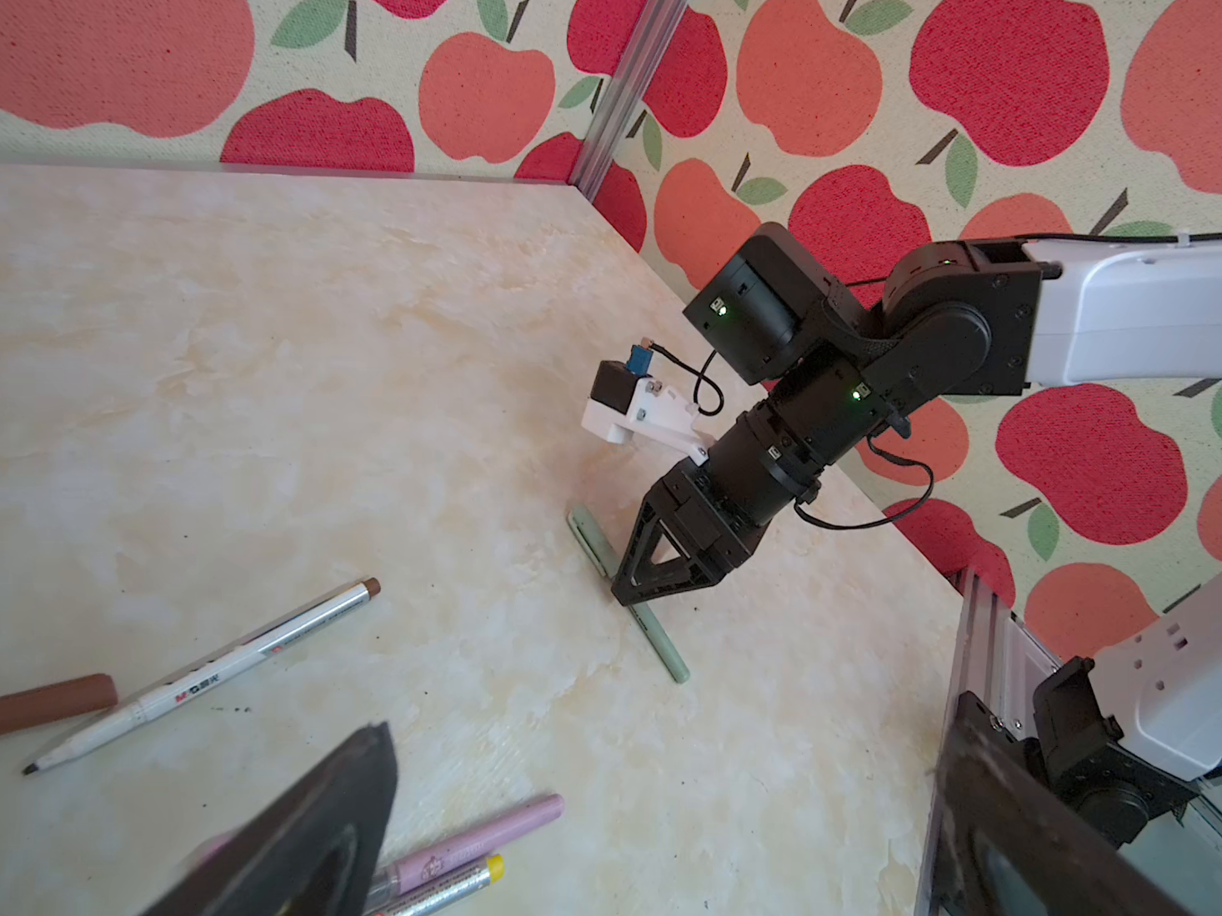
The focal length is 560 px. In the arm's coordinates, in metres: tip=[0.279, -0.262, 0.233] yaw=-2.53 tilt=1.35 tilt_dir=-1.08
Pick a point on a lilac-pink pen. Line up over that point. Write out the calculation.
Lilac-pink pen: at (473, 839)
Where the gripper would land: below the image
Error right in the image ≈ 0.022 m
Error up in the image ≈ 0.042 m
Image right, in the arm's axes = (cos(yaw), sin(yaw)) = (cos(-2.53), sin(-2.53)) = (-0.819, -0.574)
Image up, in the arm's axes = (-sin(yaw), cos(yaw)) = (0.574, -0.819)
Move = error right * image right + error up * image up = 0.022 * (-0.819, -0.574) + 0.042 * (0.574, -0.819) = (0.006, -0.047) m
Goal = tip + move = (0.279, -0.262) + (0.006, -0.047) = (0.285, -0.309) m
Distance to move = sqrt(0.006^2 + (-0.047)^2) = 0.047 m
Lined up before the move (within 0.02 m)? 0.047 >= 0.02, so no
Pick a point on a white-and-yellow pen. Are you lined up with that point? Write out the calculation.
White-and-yellow pen: at (439, 891)
Where the gripper would land: below the image
Error right in the image ≈ 0.012 m
Error up in the image ≈ 0.023 m
Image right, in the arm's axes = (cos(yaw), sin(yaw)) = (cos(-2.53), sin(-2.53)) = (-0.819, -0.574)
Image up, in the arm's axes = (-sin(yaw), cos(yaw)) = (0.574, -0.819)
Move = error right * image right + error up * image up = 0.012 * (-0.819, -0.574) + 0.023 * (0.574, -0.819) = (0.003, -0.026) m
Goal = tip + move = (0.279, -0.262) + (0.003, -0.026) = (0.282, -0.288) m
Distance to move = sqrt(0.003^2 + (-0.026)^2) = 0.026 m
Lined up (within 0.02 m)? 0.026 >= 0.02, so no
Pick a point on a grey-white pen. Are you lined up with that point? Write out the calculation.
Grey-white pen: at (206, 678)
Where the gripper would land: below the image
Error right in the image ≈ -0.105 m
Error up in the image ≈ 0.081 m
Image right, in the arm's axes = (cos(yaw), sin(yaw)) = (cos(-2.53), sin(-2.53)) = (-0.819, -0.574)
Image up, in the arm's axes = (-sin(yaw), cos(yaw)) = (0.574, -0.819)
Move = error right * image right + error up * image up = -0.105 * (-0.819, -0.574) + 0.081 * (0.574, -0.819) = (0.132, -0.006) m
Goal = tip + move = (0.279, -0.262) + (0.132, -0.006) = (0.411, -0.268) m
Distance to move = sqrt(0.132^2 + (-0.006)^2) = 0.132 m
Lined up (within 0.02 m)? 0.132 >= 0.02, so no
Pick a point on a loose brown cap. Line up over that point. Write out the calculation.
Loose brown cap: at (32, 710)
Where the gripper would land: below the image
Error right in the image ≈ -0.150 m
Error up in the image ≈ 0.058 m
Image right, in the arm's axes = (cos(yaw), sin(yaw)) = (cos(-2.53), sin(-2.53)) = (-0.819, -0.574)
Image up, in the arm's axes = (-sin(yaw), cos(yaw)) = (0.574, -0.819)
Move = error right * image right + error up * image up = -0.150 * (-0.819, -0.574) + 0.058 * (0.574, -0.819) = (0.156, 0.039) m
Goal = tip + move = (0.279, -0.262) + (0.156, 0.039) = (0.435, -0.223) m
Distance to move = sqrt(0.156^2 + 0.039^2) = 0.161 m
Lined up before the move (within 0.02 m)? 0.161 >= 0.02, so no
